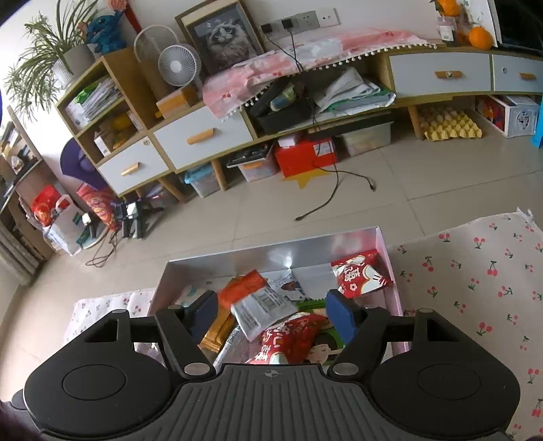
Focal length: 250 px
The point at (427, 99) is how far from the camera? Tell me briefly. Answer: The point at (427, 99) is at a depth of 70.0 centimeters.
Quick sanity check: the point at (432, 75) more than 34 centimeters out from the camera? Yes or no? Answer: Yes
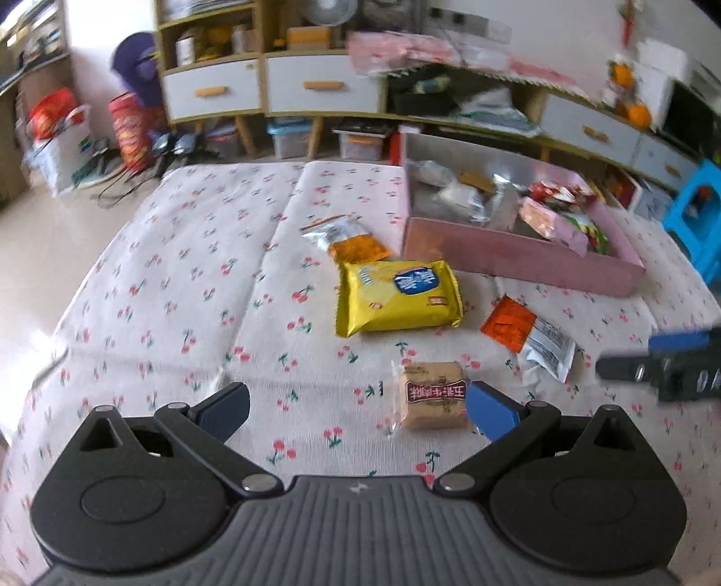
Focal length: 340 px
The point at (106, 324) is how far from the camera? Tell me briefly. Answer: The point at (106, 324) is at a depth of 21.9 centimeters.
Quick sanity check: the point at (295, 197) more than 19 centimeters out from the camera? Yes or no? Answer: Yes
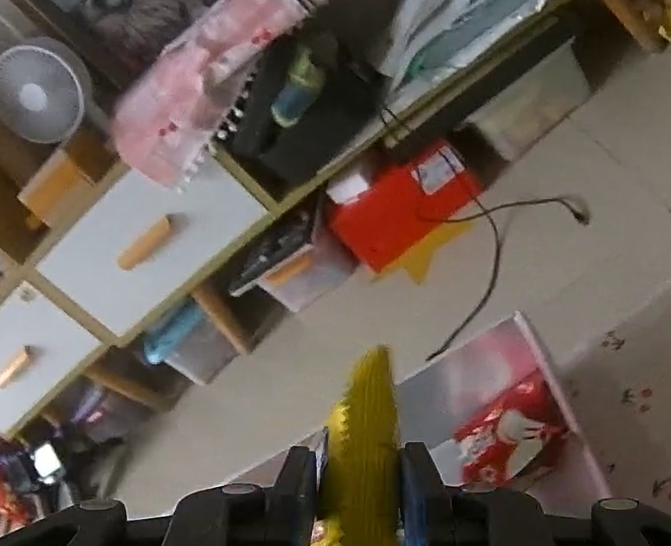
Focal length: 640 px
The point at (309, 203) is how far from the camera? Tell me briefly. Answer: The point at (309, 203) is at a depth of 102.7 centimeters.
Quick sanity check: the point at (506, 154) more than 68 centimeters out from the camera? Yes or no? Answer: Yes
